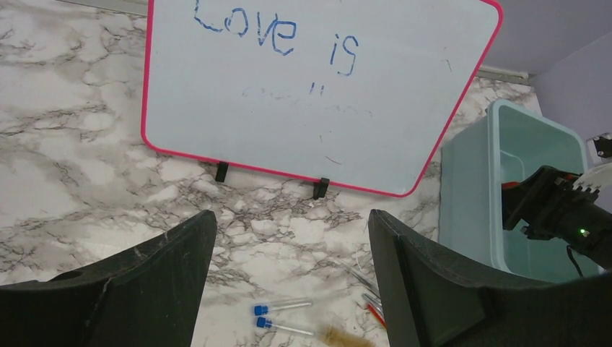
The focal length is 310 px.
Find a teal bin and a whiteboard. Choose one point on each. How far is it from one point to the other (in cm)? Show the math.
Teal bin: at (513, 142), depth ≈ 59.2 cm
Whiteboard: at (302, 90), depth ≈ 40.9 cm
Difference across the image ≈ 40.2 cm
Depth difference = 59.2 - 40.9 = 18.3 cm
Distance = sqrt(difference across the image^2 + depth difference^2) = sqrt(40.2^2 + 18.3^2) = 44.2 cm
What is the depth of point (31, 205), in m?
0.374
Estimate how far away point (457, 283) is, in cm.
6.6
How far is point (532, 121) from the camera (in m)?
0.531
